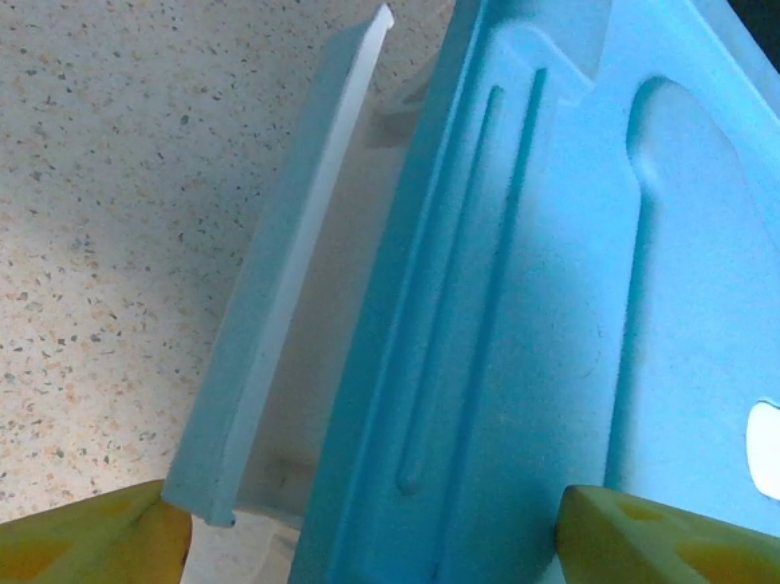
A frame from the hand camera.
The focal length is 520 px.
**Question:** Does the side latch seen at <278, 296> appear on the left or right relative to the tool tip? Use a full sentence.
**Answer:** Relative to the gripper, the side latch seen at <278, 296> is on the left.

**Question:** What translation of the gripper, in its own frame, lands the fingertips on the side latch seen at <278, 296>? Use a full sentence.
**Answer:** You'd move 1.5 cm to the left, 3.9 cm up and 0.7 cm forward.

